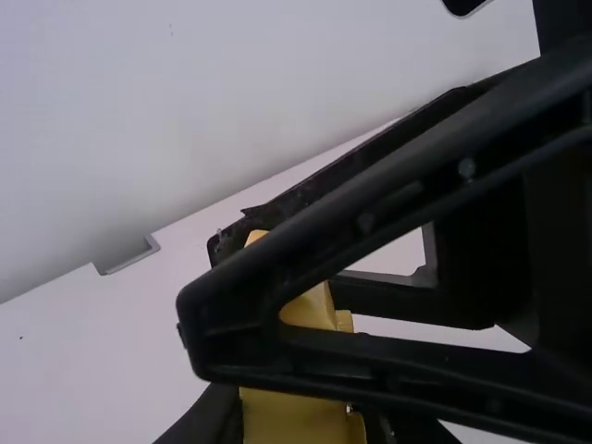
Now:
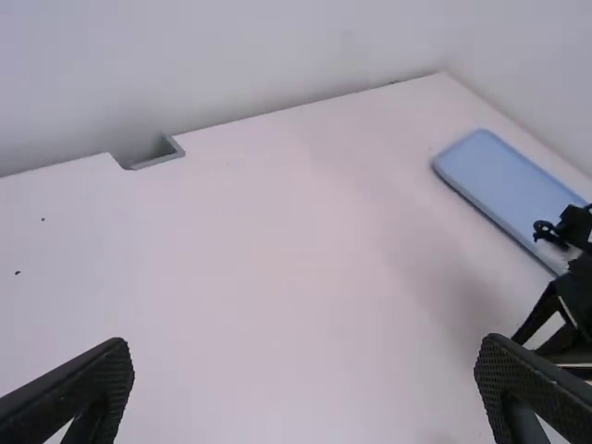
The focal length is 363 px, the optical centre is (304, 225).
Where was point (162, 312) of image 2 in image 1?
[100, 419]
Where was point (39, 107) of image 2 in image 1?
[22, 241]
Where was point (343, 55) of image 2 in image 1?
[326, 108]
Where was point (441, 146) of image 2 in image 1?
hidden
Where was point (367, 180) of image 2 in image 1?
hidden
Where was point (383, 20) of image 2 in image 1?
[361, 62]
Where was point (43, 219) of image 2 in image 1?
[21, 338]
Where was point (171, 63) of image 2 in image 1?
[131, 173]
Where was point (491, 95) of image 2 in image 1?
hidden
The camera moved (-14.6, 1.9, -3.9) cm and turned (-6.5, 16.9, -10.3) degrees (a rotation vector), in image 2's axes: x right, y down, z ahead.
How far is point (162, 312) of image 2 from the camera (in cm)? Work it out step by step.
In image 1: (100, 419)
Lens distortion: small
With the camera's turn undone = (100, 419) rotated by (6.5, -16.9, 10.3) degrees = (-95, 355)
Parallax in x = -95 - 162 = -257 px
Pixels from centre = -95 - 304 = -399 px
Depth = (focal length * move right - pixels from centre * move ahead) / parallax = (363 * (-14.6) - (-399) * (-3.9)) / (-257) = (-5299.8 - 1556.1) / (-257) = -6855.9 / (-257) = 26.7 cm
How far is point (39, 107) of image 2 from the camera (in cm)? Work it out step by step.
In image 1: (22, 241)
Lens distortion: small
With the camera's turn undone = (22, 241) rotated by (6.5, -16.9, 10.3) degrees = (-208, 116)
Parallax in x = -208 - 39 = -247 px
Pixels from centre = -208 - 304 = -512 px
Depth = (focal length * move right - pixels from centre * move ahead) / parallax = (363 * (-14.6) - (-512) * (-3.9)) / (-247) = (-5299.8 - 1996.8) / (-247) = -7296.6 / (-247) = 29.5 cm
